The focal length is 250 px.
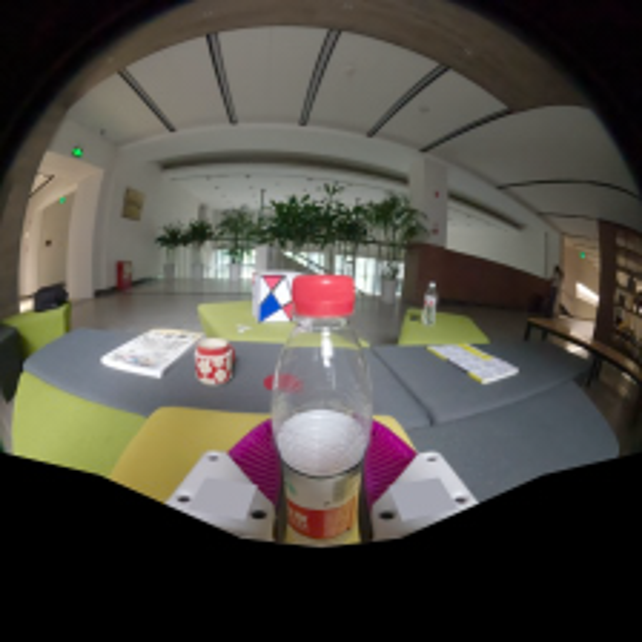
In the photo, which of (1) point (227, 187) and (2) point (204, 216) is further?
(2) point (204, 216)

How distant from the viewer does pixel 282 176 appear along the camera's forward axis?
6.07 meters

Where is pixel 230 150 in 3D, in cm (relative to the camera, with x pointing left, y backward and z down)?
(199.3, -429.4, -373.0)

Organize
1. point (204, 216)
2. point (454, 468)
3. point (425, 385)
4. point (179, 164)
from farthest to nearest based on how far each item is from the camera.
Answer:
1. point (204, 216)
2. point (179, 164)
3. point (425, 385)
4. point (454, 468)

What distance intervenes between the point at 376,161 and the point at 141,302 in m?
5.37

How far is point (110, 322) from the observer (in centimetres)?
205.9

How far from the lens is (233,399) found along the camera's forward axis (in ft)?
1.61

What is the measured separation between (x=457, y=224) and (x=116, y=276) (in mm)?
11368

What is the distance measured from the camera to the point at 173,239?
5261mm

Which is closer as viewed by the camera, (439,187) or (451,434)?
(451,434)

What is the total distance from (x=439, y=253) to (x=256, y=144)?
4307 millimetres

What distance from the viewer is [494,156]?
298.5 cm

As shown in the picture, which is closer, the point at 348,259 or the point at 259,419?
the point at 259,419

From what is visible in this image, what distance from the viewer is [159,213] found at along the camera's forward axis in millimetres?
5183

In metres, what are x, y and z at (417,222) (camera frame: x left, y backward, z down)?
(-1.796, -4.222, -1.844)

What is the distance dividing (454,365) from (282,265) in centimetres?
472.9

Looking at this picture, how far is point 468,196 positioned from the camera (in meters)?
5.62

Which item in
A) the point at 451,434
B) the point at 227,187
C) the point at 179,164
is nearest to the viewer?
the point at 451,434

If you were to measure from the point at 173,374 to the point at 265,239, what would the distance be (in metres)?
3.69

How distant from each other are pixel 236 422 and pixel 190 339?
0.50 meters

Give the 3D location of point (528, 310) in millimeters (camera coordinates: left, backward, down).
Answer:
(-6451, -5744, -287)

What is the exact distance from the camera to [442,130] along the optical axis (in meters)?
2.82

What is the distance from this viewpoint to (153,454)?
0.831 ft
